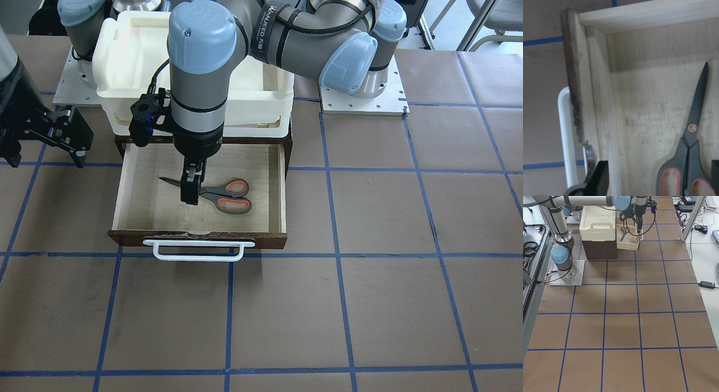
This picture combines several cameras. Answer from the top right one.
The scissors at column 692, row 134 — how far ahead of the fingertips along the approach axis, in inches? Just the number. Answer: 2.8
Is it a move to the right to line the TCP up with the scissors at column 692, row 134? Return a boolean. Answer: true
